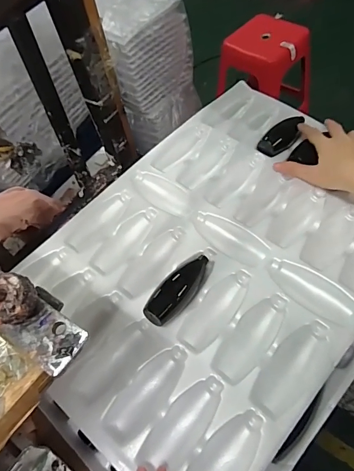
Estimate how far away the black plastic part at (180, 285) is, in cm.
42.6
